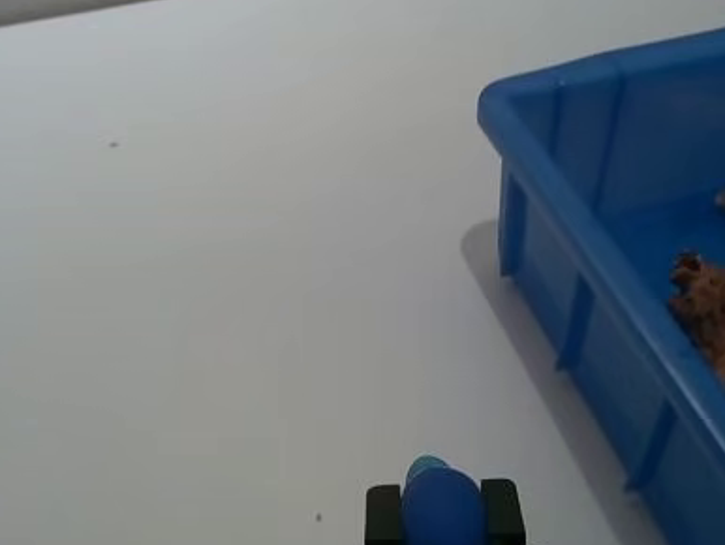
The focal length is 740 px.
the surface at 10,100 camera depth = 36 centimeters
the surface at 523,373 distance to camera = 25 centimeters
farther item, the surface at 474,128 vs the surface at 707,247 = The surface at 474,128
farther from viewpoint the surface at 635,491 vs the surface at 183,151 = The surface at 183,151
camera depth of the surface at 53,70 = 38 centimeters
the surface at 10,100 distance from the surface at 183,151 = 10 centimeters
